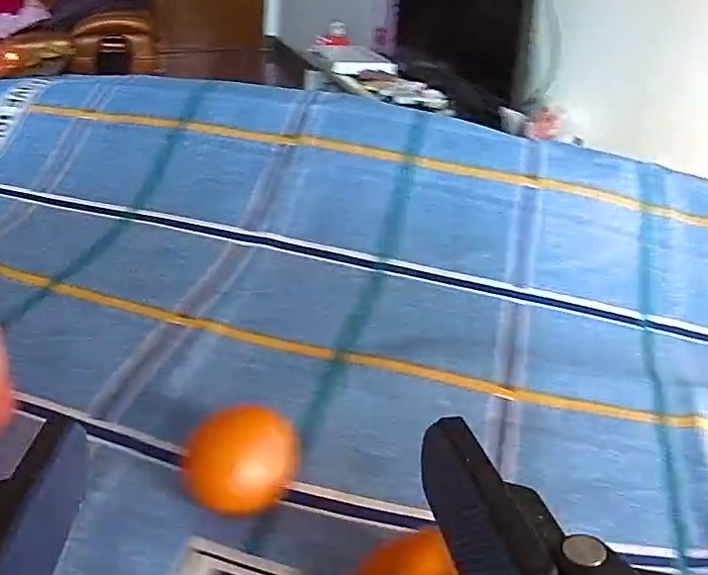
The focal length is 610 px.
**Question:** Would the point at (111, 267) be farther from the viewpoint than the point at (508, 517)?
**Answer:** Yes

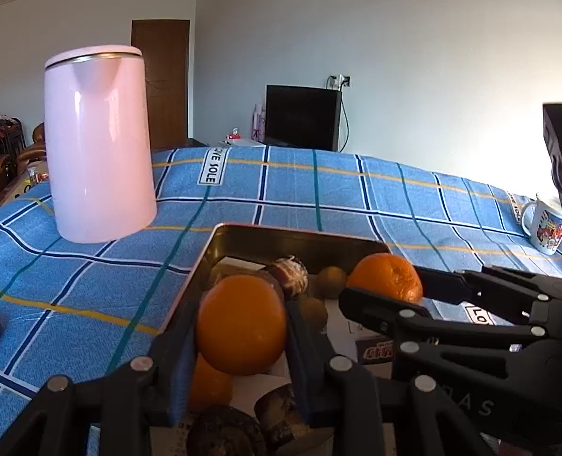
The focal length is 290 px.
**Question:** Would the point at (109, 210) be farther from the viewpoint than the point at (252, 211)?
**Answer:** No

